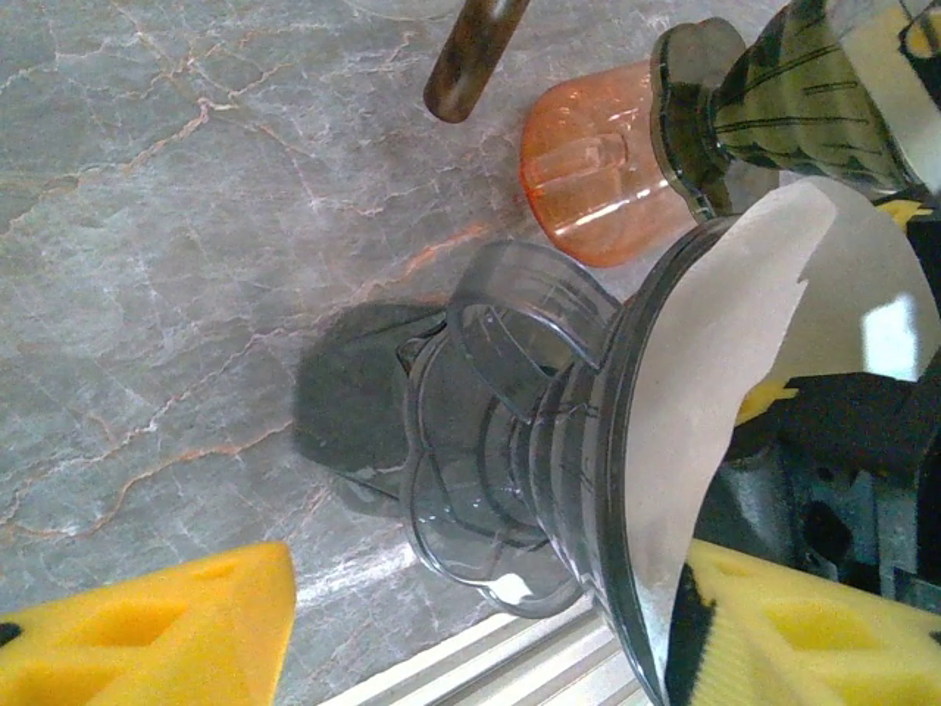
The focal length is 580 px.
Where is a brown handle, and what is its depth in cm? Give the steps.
Location: (472, 59)
Endpoints: (447, 41), (496, 65)
Size in the image = √((496 - 447)² + (65 - 41)²) = 55 px
Physical size ≈ 2.1 cm
Depth = focal length · physical size / size in the image = 580 · 2.1 / 55 = 22.1 cm
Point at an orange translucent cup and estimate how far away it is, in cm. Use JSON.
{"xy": [596, 177], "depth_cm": 25.3}
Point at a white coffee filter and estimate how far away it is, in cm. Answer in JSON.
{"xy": [707, 397], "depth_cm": 8.1}
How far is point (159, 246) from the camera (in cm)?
20.8
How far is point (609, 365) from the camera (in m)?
0.093
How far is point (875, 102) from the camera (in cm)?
17.6
